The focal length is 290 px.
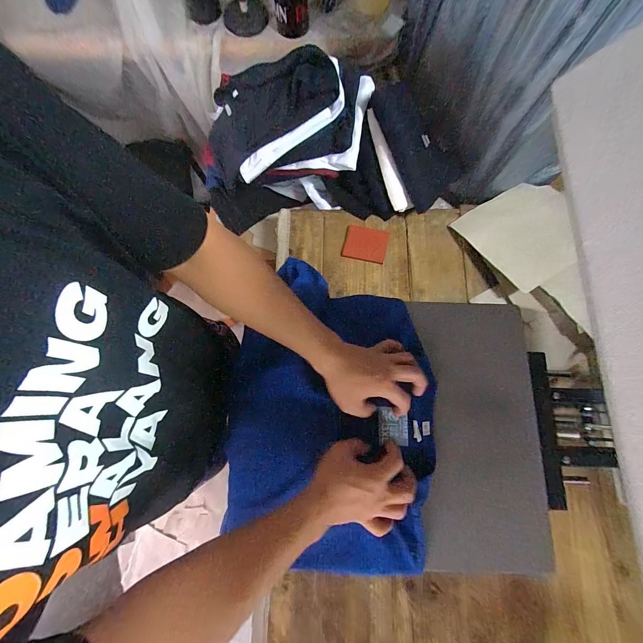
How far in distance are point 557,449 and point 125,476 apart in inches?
24.00

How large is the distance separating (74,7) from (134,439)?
3.883ft

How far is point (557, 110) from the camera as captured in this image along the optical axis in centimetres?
51.0

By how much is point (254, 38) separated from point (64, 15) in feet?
1.751

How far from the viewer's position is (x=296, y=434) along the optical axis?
1.465 ft

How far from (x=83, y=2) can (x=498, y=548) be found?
4.896 ft

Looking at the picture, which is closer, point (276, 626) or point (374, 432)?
point (374, 432)

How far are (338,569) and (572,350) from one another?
613mm

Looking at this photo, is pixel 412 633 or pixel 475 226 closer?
pixel 412 633

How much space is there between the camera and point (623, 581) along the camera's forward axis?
0.523 meters

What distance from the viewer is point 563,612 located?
1.592 ft

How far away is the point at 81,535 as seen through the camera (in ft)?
0.656

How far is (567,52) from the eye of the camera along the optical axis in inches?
17.78

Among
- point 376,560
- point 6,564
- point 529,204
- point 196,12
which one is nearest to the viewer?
point 6,564

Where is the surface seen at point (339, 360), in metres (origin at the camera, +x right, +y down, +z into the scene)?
(0.023, 0.050, 0.377)

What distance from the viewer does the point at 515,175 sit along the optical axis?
0.642m

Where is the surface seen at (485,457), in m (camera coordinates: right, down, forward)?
(0.243, 0.202, 0.436)

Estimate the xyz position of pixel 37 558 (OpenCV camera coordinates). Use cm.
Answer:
(-16.2, 13.5, 16.7)

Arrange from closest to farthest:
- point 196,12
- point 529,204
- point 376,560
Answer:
point 376,560
point 529,204
point 196,12

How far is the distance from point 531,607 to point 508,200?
770mm

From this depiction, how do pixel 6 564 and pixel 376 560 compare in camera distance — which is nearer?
pixel 6 564

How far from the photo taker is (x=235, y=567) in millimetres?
286

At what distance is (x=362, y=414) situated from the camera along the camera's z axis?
40.0 cm
